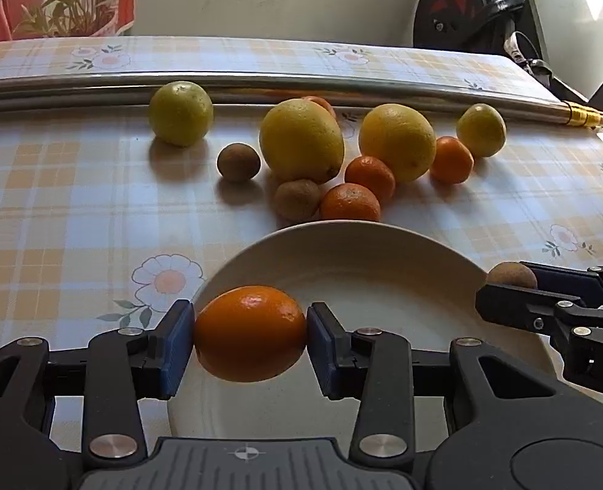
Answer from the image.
How far into the scene is the orange seen at (x=251, y=333), counting from the camera in centimeters? A rough figure will do. Answer in JSON.
Answer:
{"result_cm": 13}
Of the spot at (x=284, y=281) and the spot at (x=200, y=93), which lies nearer to the camera? Answer in JSON.
Answer:
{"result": "spot at (x=284, y=281)"}
Say the depth of the spot at (x=151, y=27). Use centimeters. A rough figure will do. Answer in JSON.
Answer:
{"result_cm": 127}
If I'm looking through this camera, how far away is the plate seen at (x=379, y=243) in centimeters? A rough figure will do. Answer in JSON.
Answer:
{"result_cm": 26}
Roughly how far is the plate seen at (x=379, y=243) from the spot at (x=205, y=263) in the actual scene in centimeters? A rough figure will do. Answer in JSON.
Answer:
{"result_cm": 10}
Give the range difference of the spot at (x=593, y=101) relative to the spot at (x=96, y=270). Use centimeters. A rough figure will do. Answer in JSON.
Answer:
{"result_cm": 61}
